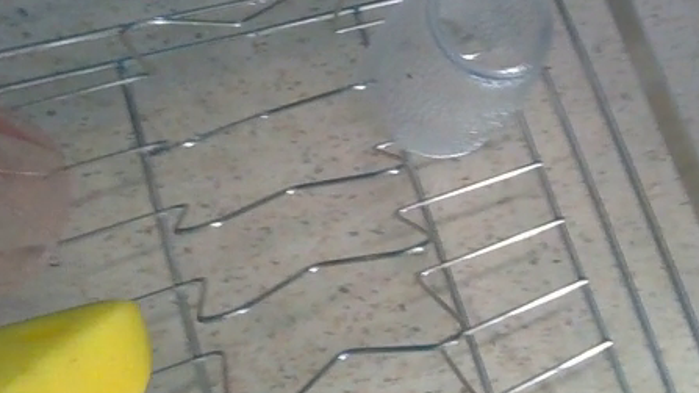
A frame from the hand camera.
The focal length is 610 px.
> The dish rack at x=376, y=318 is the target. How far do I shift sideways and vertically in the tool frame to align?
left: 3.4 cm / down: 14.2 cm
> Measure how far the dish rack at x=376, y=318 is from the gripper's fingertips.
roughly 20.5 cm
